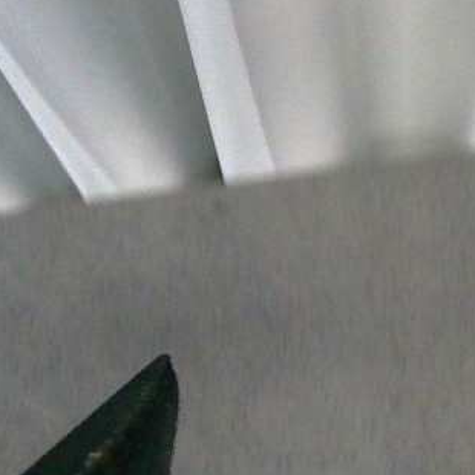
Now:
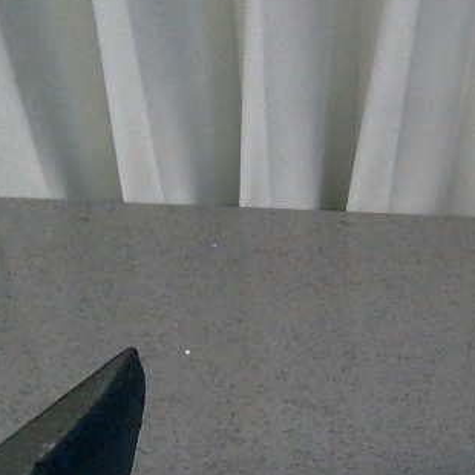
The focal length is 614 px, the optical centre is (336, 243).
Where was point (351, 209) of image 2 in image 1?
[227, 179]
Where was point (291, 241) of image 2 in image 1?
[148, 256]
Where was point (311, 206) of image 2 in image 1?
[175, 185]
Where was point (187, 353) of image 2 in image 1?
out of view
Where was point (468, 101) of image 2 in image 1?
[351, 20]
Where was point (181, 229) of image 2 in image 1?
[5, 258]
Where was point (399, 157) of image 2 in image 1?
[269, 112]
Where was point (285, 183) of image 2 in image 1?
[125, 168]
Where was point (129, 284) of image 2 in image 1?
out of view
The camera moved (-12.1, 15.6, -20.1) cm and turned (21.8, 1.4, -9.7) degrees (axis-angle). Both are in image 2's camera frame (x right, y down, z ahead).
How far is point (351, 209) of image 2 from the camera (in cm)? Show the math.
In image 1: (227, 179)
Lens distortion: small
Without the rotation = (227, 179) rotated by (-21.8, -1.4, 9.7) degrees = (200, 397)
Parallax in y = 397 - 209 = 188 px
Pixels from centre = 397 - 243 = 154 px
Depth = (focal length * move down - pixels from centre * move ahead) / parallax = (614 * 15.6 - 154 * (-20.1)) / 188 = (9578.4 - (-3095.4)) / 188 = 12673.8 / 188 = 67.4 cm
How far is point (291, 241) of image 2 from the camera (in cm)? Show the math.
In image 1: (148, 256)
Lens distortion: small
Without the rotation = (148, 256) rotated by (-21.8, -1.4, 9.7) degrees = (96, 466)
Parallax in y = 466 - 241 = 225 px
Pixels from centre = 466 - 243 = 223 px
Depth = (focal length * move down - pixels from centre * move ahead) / parallax = (614 * 15.6 - 223 * (-20.1)) / 225 = (9578.4 - (-4482.3)) / 225 = 14060.7 / 225 = 62.5 cm
